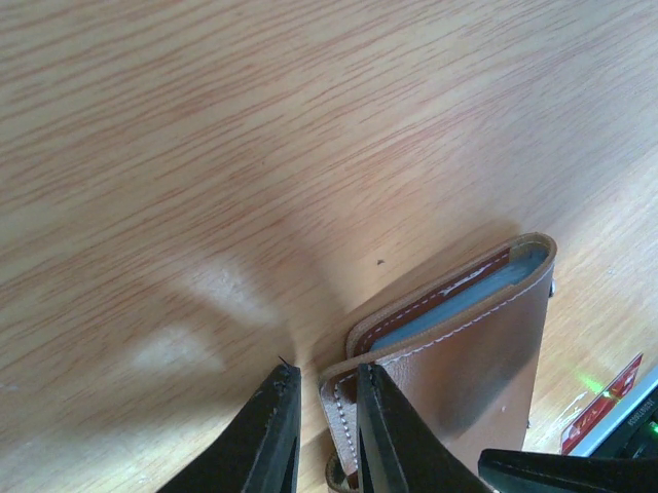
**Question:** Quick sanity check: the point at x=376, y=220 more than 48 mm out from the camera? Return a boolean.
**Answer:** true

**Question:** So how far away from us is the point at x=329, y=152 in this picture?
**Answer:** 75 mm

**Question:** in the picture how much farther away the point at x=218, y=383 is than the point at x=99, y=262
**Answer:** 24 mm

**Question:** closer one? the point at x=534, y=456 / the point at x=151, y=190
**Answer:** the point at x=151, y=190

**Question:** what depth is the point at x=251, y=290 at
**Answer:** 80 mm

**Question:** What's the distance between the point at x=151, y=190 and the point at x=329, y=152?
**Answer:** 32 mm

